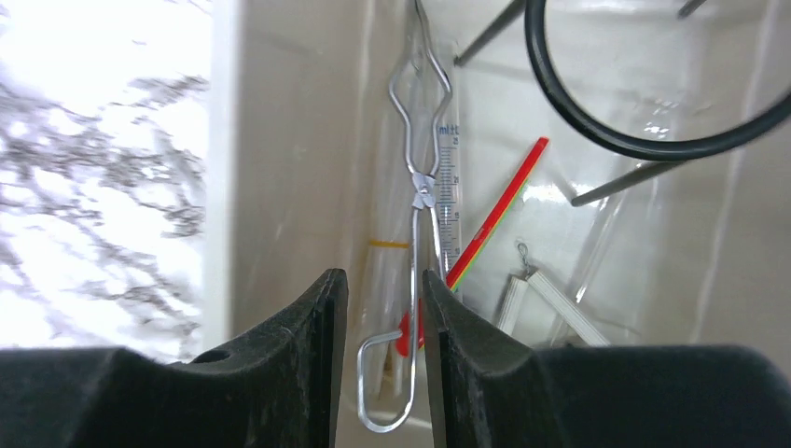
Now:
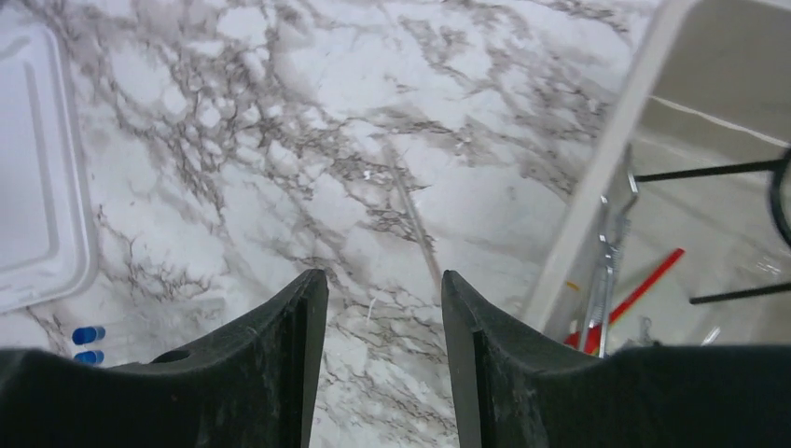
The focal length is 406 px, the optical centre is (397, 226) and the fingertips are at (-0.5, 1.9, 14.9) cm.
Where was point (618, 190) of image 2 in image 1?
[420, 93]
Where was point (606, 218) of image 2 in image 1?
[411, 138]
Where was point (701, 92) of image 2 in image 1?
out of view
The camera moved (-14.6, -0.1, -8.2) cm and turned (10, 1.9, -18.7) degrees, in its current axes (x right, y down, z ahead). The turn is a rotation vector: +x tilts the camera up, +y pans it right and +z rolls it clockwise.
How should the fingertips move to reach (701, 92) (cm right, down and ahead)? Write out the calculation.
Match in image 1: out of view, so can't triangulate
Estimated depth ≈ 27.3 cm
Right of the camera ≈ 20.8 cm
Down from the camera ≈ -9.1 cm
From the fingertips = (right, down, depth) - fingertips = (20.8, -9.1, 27.3) - (-0.5, 1.9, 14.9) = (21.3, -11.0, 12.4) cm
Between the fingers? no
